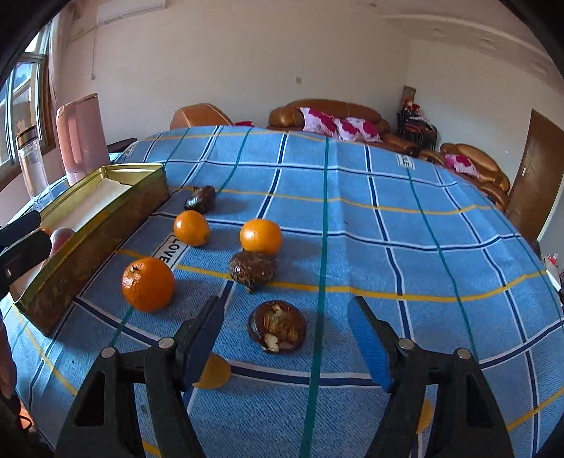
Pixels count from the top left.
[request] Which is further off, the dark fruit near (x=277, y=330) or the gold tin near (x=105, y=218)?
[1] the gold tin
[2] the dark fruit
[reply] [1] the gold tin
[request] How much distance separates the camera from the surface at (x=428, y=179)?
[1] 13 inches
[2] 25 inches
[reply] [1] 13 inches
[request] If I'm looking through this camera, how far away is the surface at (x=284, y=177)?
[1] 13 inches
[2] 7 inches
[reply] [1] 13 inches
[request] What's the camera depth reading for the surface at (x=205, y=268)?
[1] 14 inches
[2] 4 inches
[3] 8 inches
[4] 2 inches
[reply] [3] 8 inches
[request] Can you tell how far the surface at (x=381, y=345) is from the camera?
[1] 1 inch
[2] 3 inches
[reply] [2] 3 inches
[request] What's the depth to the surface at (x=376, y=132)?
[1] 68 inches
[2] 101 inches
[reply] [2] 101 inches
[request] distance from camera to the surface at (x=301, y=97)?
[1] 95 inches
[2] 186 inches
[reply] [1] 95 inches
